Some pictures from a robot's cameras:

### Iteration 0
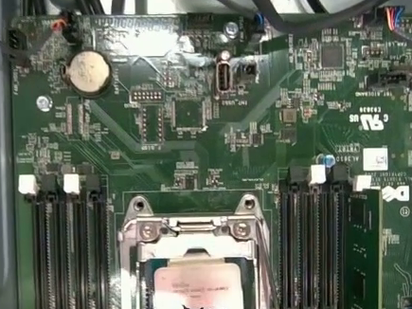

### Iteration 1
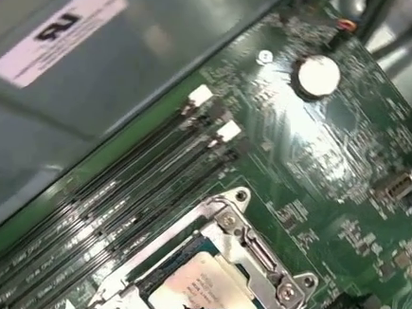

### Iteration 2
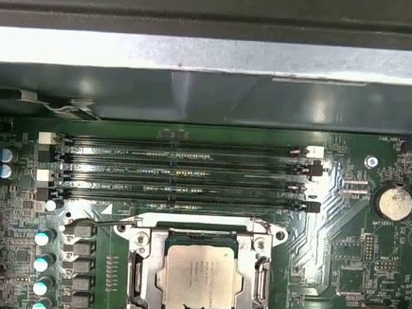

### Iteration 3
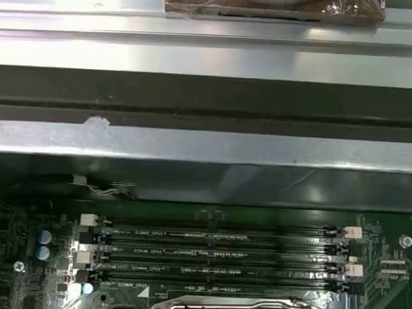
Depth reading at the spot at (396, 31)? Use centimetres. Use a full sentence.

The distance between the camera and the spot at (396, 31) comes out to 29 centimetres.

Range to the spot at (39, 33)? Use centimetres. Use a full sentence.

The spot at (39, 33) is at a depth of 26 centimetres.

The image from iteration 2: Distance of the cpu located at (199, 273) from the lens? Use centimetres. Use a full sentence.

The camera depth at the cpu located at (199, 273) is 22 centimetres.

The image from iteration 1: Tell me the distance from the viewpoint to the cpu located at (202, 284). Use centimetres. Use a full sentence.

The camera depth at the cpu located at (202, 284) is 18 centimetres.

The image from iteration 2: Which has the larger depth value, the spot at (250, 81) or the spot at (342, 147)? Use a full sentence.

Of the spot at (250, 81) and the spot at (342, 147), the one with the larger depth is the spot at (342, 147).

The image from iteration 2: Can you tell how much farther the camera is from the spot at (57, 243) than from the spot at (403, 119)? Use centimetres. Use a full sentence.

The additional distance from the camera to the spot at (57, 243), beyond the spot at (403, 119), is 4 centimetres.

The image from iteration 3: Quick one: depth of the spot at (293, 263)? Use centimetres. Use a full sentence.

The spot at (293, 263) appears at a camera distance of 22 centimetres.

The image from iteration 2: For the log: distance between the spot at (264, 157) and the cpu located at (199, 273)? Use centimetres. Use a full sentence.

The estimated distance from the cpu located at (199, 273) to the spot at (264, 157) is 8 centimetres.

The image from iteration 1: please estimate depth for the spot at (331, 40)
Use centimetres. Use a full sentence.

The distance from the camera to the spot at (331, 40) is 19 centimetres.

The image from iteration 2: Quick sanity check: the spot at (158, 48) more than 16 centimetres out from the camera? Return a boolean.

false

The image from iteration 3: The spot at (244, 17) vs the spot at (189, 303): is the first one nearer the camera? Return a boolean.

false

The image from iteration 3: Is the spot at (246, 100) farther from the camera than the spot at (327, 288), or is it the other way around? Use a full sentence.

Of the spot at (246, 100) and the spot at (327, 288), the one farther from the camera is the spot at (327, 288).

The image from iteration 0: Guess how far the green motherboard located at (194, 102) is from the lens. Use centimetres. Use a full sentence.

The green motherboard located at (194, 102) appears at a camera distance of 19 centimetres.

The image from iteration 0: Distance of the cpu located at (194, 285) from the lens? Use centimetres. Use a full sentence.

The cpu located at (194, 285) lies at roughly 18 centimetres from the camera.

